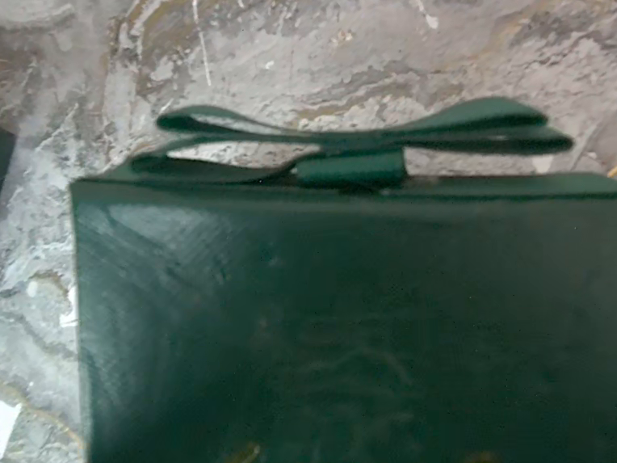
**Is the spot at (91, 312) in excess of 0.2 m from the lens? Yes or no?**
No

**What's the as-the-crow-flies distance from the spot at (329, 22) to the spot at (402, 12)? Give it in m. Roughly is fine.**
0.02 m

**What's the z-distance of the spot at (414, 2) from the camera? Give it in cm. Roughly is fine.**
15 cm

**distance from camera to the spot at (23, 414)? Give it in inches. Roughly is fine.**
8 in

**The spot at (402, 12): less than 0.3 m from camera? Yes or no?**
Yes

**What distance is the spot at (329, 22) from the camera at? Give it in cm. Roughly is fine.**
16 cm

